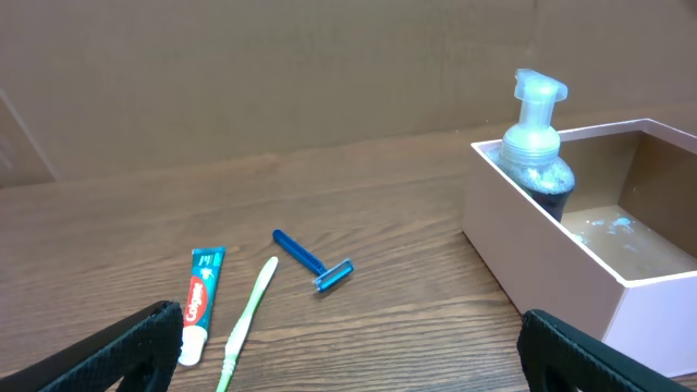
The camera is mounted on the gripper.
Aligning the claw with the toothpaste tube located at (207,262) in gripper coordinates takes 14.4 cm to the left and 14.6 cm down.
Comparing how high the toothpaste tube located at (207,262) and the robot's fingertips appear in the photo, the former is higher.
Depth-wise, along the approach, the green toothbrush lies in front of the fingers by 13.8 cm.
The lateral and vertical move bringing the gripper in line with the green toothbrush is 9.1 cm to the left and 15.7 cm down.
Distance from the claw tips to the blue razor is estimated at 23.5 cm.
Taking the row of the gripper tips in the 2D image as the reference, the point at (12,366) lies below it.
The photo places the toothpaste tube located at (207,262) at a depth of 35.9 cm.
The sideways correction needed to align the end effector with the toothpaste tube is 14.4 cm to the left.
